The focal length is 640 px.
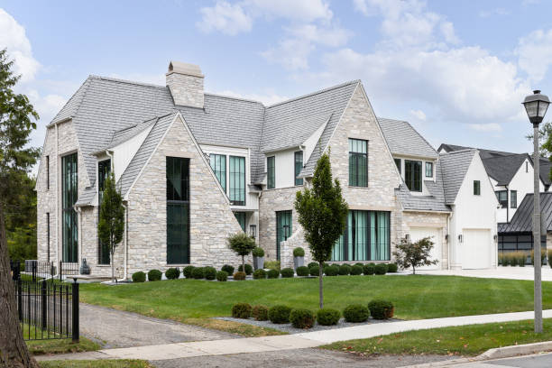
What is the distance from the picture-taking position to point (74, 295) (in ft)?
40.1

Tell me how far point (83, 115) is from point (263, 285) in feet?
46.8

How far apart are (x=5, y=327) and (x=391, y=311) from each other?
32.5 feet

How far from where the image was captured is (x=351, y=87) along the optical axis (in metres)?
33.2

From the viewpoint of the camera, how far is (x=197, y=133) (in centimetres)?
3328

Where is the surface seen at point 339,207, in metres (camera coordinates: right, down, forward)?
(1.63, 0.59, 16.31)

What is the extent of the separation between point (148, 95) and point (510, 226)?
30.1 metres

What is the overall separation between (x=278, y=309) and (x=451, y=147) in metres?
51.0

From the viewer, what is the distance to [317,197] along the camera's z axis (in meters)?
16.4

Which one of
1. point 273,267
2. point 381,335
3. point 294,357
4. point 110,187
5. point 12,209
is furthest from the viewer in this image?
point 12,209

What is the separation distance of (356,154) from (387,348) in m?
21.8

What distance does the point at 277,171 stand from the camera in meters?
34.1

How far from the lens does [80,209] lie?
99.0ft

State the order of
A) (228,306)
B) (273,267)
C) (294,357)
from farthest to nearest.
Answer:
(273,267), (228,306), (294,357)

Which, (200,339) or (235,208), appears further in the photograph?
(235,208)

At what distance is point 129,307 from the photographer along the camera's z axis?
1853 centimetres

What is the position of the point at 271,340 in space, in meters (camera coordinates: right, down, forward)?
(-0.10, 3.22, 13.11)

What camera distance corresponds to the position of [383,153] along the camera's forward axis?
34.1 meters

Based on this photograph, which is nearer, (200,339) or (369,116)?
(200,339)

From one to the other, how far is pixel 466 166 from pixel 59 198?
23.2 meters

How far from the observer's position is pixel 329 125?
3238cm

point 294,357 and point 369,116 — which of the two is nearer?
point 294,357

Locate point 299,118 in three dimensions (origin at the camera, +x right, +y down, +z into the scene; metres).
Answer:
(1.31, -3.60, 35.00)
